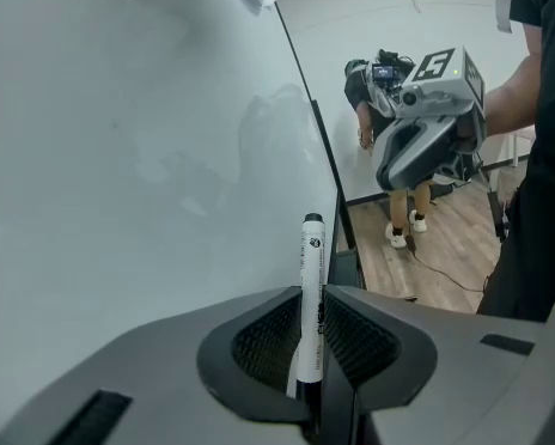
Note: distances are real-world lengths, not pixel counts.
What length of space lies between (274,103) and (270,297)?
243mm

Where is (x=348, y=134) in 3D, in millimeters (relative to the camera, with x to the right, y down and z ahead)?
(718, -902, 1612)

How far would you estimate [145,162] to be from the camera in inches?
2.84

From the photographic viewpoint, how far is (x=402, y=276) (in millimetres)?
976

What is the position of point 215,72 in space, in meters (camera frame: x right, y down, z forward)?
(-0.056, -0.120, 0.117)

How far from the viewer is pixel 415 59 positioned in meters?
1.028

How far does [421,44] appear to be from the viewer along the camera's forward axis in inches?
36.49

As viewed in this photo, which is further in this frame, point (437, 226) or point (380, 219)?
point (380, 219)

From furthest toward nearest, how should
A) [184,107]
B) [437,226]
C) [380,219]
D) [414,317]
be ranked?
1. [380,219]
2. [437,226]
3. [184,107]
4. [414,317]

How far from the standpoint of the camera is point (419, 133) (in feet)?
0.423

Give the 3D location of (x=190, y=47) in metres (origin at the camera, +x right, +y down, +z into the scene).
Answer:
(-0.069, -0.121, 0.090)

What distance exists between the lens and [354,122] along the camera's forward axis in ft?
5.043

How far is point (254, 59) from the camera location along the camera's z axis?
0.179 metres

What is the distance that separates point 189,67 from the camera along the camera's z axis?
93 mm

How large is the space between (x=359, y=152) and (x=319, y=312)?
1.916 metres

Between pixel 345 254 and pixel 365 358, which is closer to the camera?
pixel 365 358

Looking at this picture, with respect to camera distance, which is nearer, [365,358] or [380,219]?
[365,358]

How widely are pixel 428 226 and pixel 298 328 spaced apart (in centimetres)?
158.5

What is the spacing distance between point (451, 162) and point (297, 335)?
0.231 meters

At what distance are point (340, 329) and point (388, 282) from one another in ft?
3.833

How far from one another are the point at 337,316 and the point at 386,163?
5.44 inches

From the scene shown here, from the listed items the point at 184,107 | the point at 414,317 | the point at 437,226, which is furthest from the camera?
the point at 437,226

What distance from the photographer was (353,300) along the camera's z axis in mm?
89
